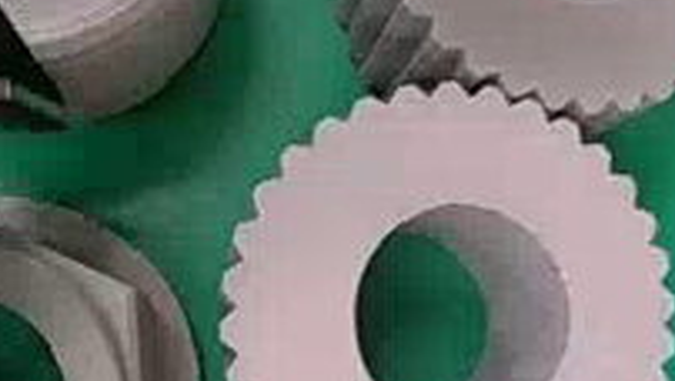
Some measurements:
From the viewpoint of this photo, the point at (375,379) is 20.3 cm away.
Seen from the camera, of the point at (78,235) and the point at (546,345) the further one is the point at (78,235).
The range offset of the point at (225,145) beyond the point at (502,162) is 4.8 cm.
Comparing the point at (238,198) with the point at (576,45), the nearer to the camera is the point at (576,45).
